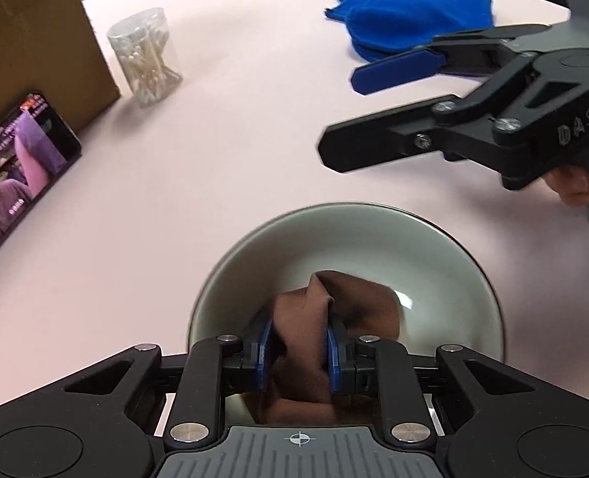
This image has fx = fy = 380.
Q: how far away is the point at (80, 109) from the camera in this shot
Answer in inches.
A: 11.9 inches
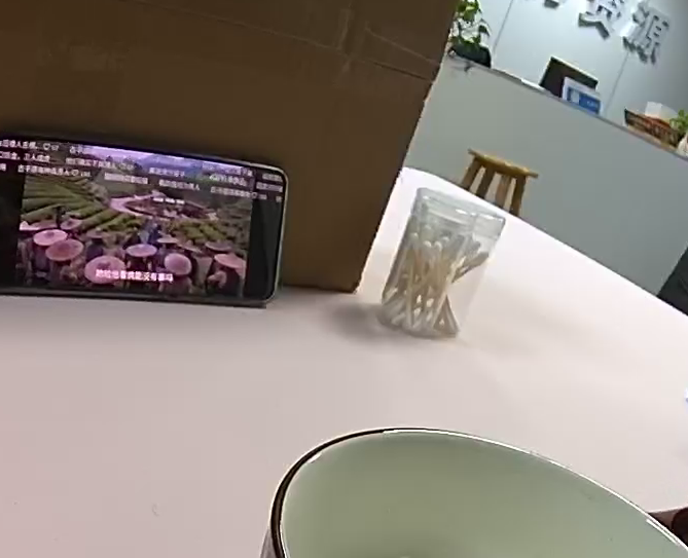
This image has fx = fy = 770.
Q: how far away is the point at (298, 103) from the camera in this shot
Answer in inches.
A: 16.0 inches
